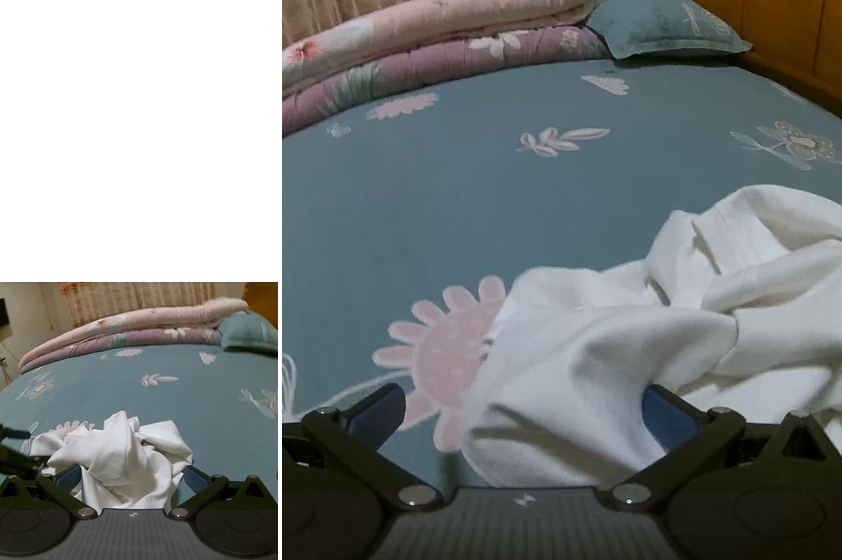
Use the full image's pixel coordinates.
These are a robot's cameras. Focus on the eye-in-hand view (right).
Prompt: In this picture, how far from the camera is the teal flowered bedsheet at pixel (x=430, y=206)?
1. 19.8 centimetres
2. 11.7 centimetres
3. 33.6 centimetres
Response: 3. 33.6 centimetres

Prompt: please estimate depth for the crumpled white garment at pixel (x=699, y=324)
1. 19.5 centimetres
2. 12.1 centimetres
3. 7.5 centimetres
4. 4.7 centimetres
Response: 2. 12.1 centimetres

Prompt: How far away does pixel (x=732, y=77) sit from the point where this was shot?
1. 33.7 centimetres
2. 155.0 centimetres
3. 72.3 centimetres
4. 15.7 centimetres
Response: 3. 72.3 centimetres

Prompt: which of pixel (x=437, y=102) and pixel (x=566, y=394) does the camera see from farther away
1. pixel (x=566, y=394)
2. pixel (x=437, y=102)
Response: 2. pixel (x=437, y=102)

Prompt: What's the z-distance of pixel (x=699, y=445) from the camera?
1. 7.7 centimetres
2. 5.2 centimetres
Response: 1. 7.7 centimetres

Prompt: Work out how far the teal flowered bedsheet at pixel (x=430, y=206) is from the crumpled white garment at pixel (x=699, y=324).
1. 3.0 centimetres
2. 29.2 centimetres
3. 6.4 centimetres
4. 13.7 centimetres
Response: 2. 29.2 centimetres

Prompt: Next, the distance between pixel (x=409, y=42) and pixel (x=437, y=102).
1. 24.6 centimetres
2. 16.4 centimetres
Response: 1. 24.6 centimetres

